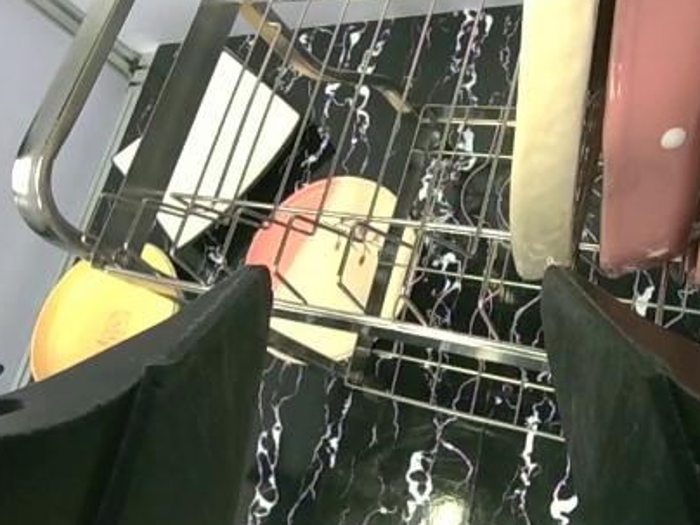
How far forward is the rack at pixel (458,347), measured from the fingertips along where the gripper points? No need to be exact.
About 4 cm.
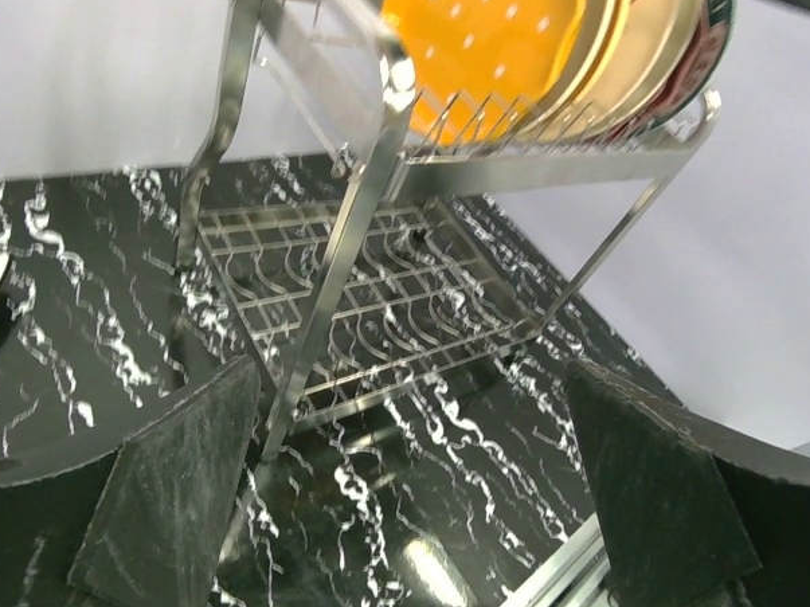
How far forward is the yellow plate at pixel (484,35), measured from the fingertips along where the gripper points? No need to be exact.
About 32 cm.
